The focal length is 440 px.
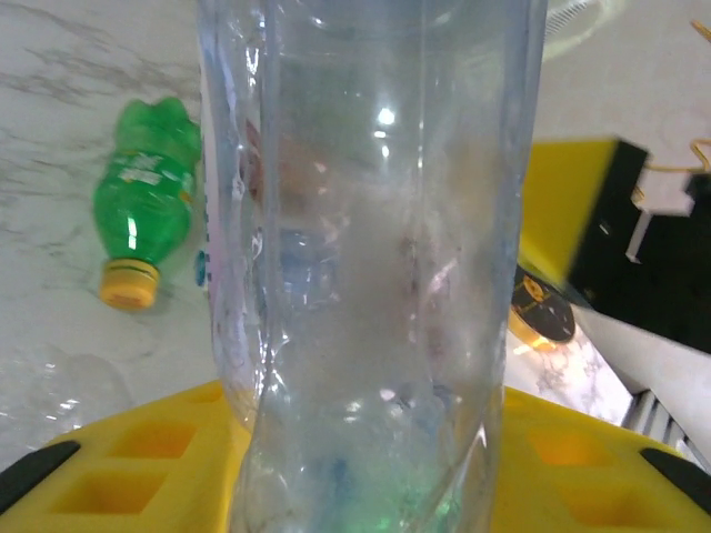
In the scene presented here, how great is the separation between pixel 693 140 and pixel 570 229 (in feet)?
1.700

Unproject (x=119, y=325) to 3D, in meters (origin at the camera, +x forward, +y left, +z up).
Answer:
(0.271, 0.147, -0.038)

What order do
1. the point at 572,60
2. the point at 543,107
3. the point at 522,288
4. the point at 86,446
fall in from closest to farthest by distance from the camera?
1. the point at 86,446
2. the point at 522,288
3. the point at 572,60
4. the point at 543,107

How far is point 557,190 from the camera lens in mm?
154

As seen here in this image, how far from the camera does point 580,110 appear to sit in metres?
0.602

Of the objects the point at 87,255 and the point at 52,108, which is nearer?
the point at 87,255

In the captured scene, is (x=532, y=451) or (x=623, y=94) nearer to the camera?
(x=532, y=451)

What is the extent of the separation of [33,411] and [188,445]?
0.709 ft

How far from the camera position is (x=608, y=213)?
15.8cm

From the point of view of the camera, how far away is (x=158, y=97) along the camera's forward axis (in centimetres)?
40.0

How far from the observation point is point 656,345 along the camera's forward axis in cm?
60.7

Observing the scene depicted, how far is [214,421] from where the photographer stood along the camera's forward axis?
0.072m

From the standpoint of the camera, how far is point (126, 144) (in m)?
0.285

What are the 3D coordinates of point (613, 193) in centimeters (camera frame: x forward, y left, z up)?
(15.7, -9.5, 2.6)

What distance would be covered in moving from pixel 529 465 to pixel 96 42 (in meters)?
0.482

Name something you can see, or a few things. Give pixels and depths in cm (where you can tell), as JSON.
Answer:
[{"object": "green bottle", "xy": [142, 205], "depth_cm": 26.6}, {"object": "clear bottle", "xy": [378, 278]}, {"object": "worktop", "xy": [67, 100], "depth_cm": 34.1}]

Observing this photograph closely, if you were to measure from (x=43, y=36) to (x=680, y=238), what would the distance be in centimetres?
47.0

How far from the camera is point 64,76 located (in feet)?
1.162
